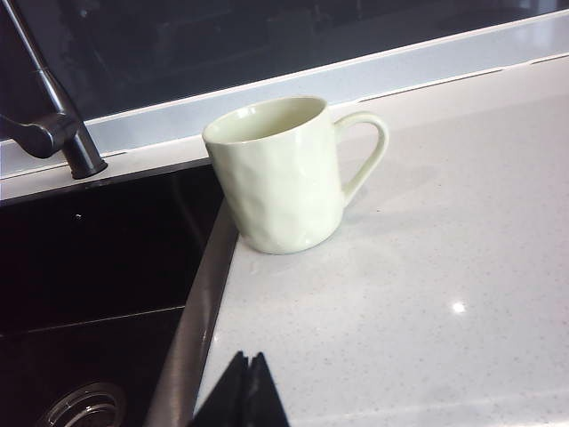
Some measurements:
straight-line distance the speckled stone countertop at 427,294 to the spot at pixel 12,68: 25.0 inches
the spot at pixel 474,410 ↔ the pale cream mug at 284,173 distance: 6.3 inches
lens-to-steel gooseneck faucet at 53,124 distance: 19.7 inches
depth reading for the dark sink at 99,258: 21.3 inches
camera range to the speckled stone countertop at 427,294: 9.1 inches
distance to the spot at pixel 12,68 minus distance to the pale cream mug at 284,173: 12.4 inches
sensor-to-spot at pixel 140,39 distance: 22.0 inches
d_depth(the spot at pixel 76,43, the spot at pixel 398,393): 14.8 inches
